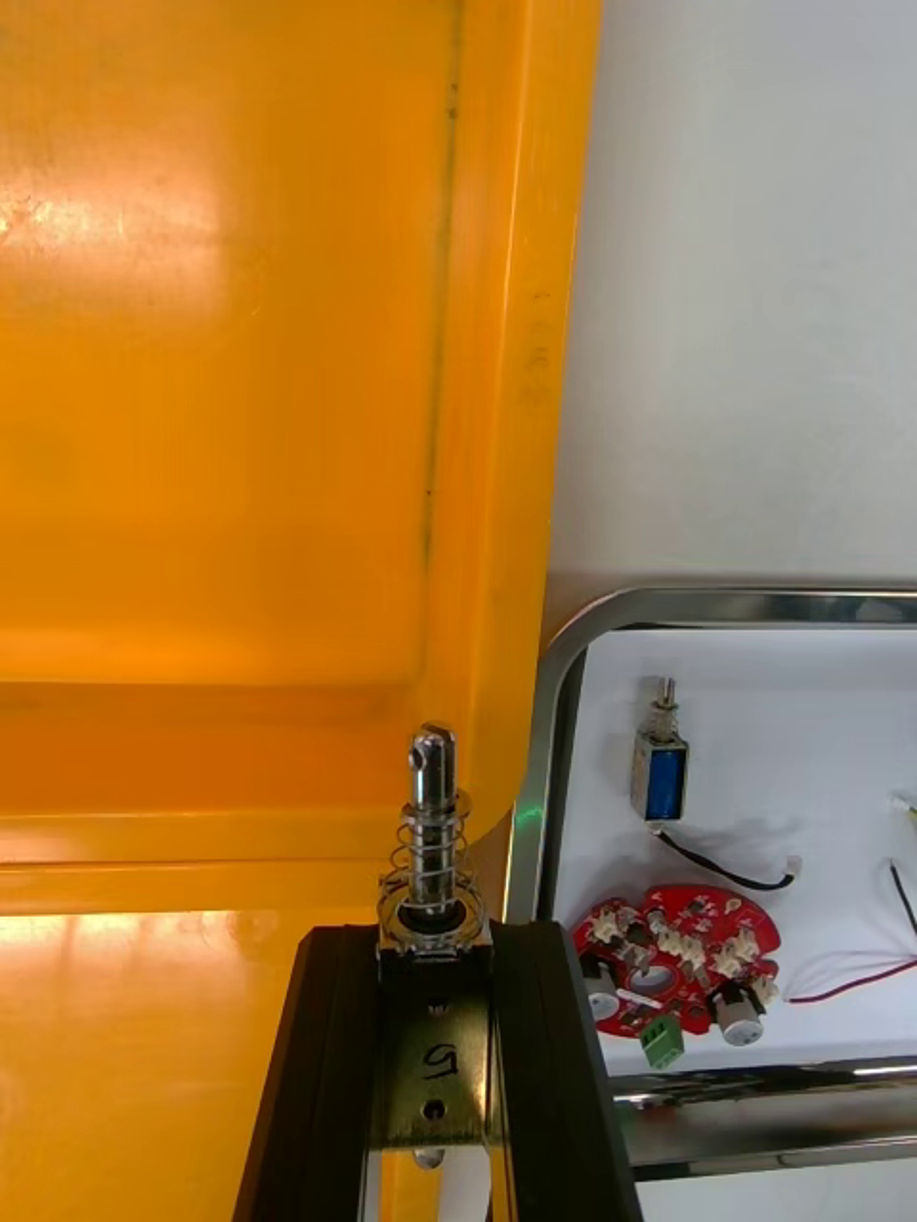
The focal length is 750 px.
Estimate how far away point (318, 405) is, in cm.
22.5
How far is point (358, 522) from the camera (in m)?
0.24
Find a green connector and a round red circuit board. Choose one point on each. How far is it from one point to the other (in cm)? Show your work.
Green connector: pixel (663, 1041), depth ≈ 30.2 cm
Round red circuit board: pixel (677, 951), depth ≈ 28.4 cm
Offset across the image ≈ 4.6 cm
Depth offset = 30.2 − 28.4 = 1.8 cm
Distance = √(offset across the image² + depth offset²) = √(4.6² + 1.8²) = 4.9 cm
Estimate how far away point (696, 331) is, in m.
0.23
